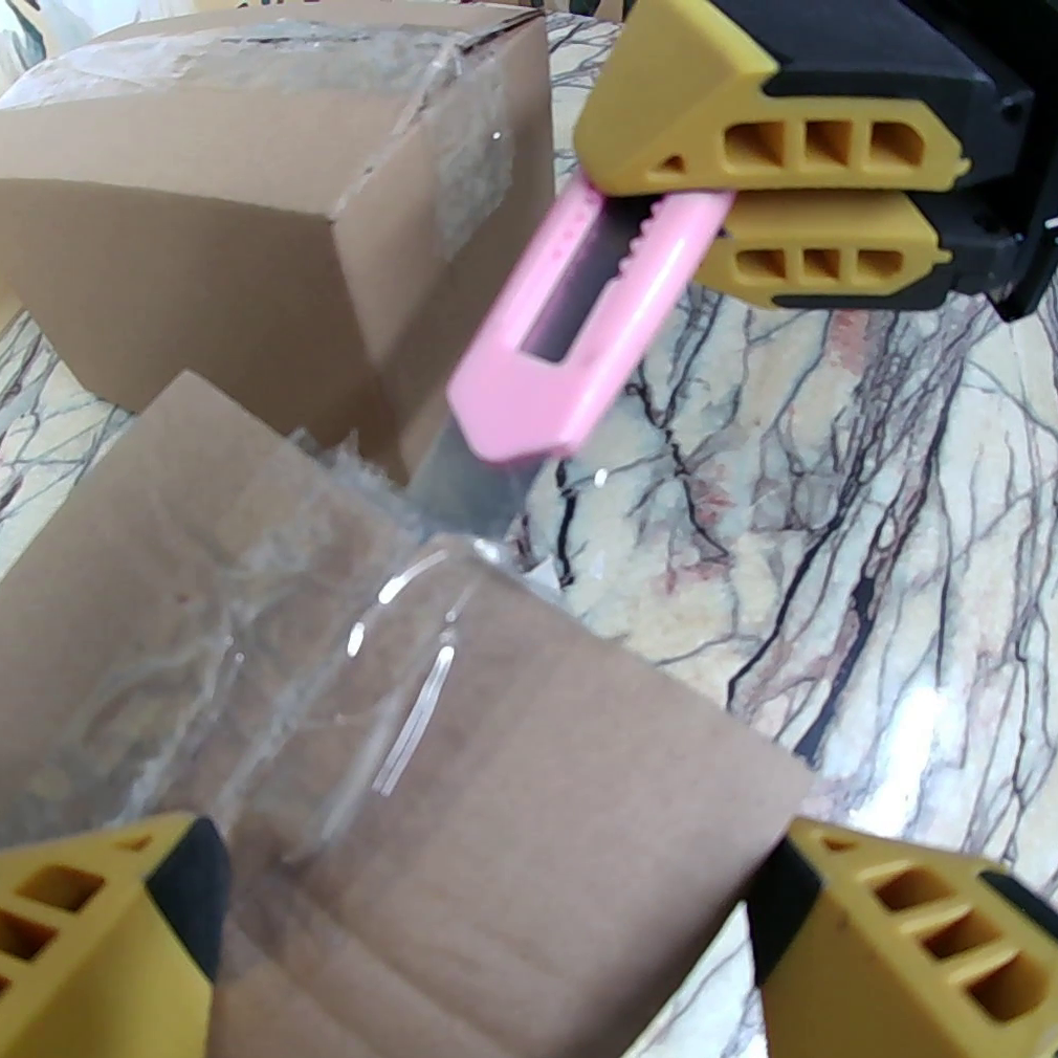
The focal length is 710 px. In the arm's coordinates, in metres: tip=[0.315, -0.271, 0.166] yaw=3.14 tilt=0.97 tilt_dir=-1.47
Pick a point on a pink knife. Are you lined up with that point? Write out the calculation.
Pink knife: at (570, 324)
Going straight down, the gripper lands at: (449, 837)
Error right in the picture: about 0.022 m
Error up in the picture: about 0.072 m
Picture right, in the arm's axes = (cos(yaw), sin(yaw)) = (cos(3.14), sin(3.14)) = (-1.000, 0.002)
Picture up, in the arm's axes = (-sin(yaw), cos(yaw)) = (-0.002, -1.000)
Move = error right * picture right + error up * picture up = 0.022 * (-1.000, 0.002) + 0.072 * (-0.002, -1.000) = (-0.022, -0.072) m
Goal = tip + move = (0.315, -0.271) + (-0.022, -0.072) = (0.293, -0.343) m
Length of the move = sqrt((-0.022)^2 + (-0.072)^2) = 0.075 m
Lined up (within 0.02 m)? 0.075 >= 0.02, so no
